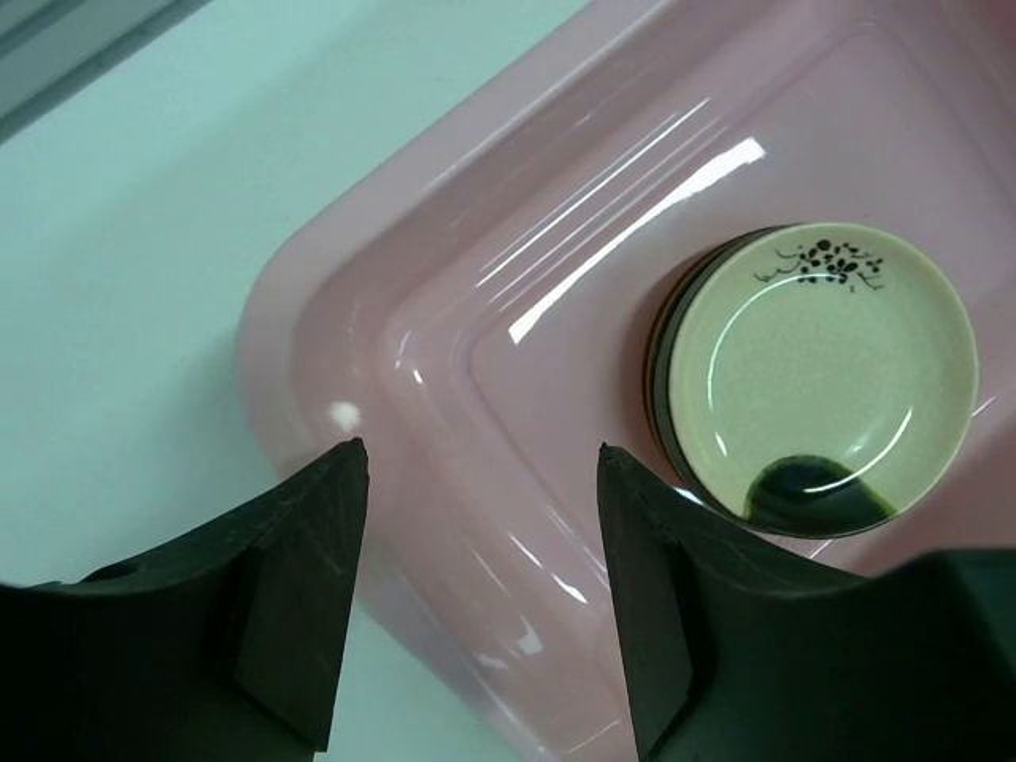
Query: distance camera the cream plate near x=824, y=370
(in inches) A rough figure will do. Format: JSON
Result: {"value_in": 12}
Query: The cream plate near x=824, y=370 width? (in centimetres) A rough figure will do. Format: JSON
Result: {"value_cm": 16}
